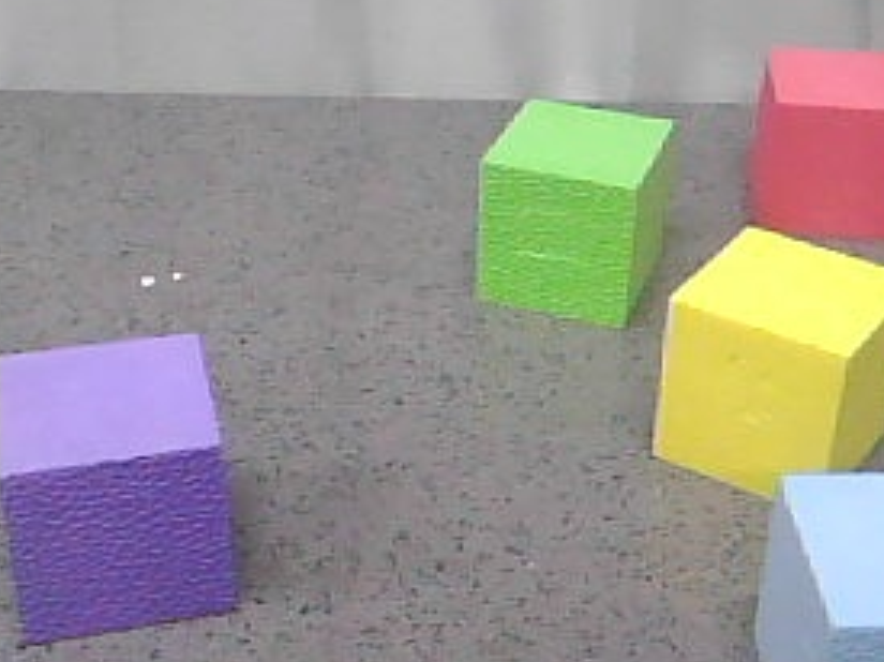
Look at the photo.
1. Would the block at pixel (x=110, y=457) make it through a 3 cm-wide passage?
No.
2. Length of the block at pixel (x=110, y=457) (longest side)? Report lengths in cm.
I'd put the block at pixel (x=110, y=457) at 8.2 cm.
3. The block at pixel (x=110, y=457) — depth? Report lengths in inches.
I'd say 16.5 in.
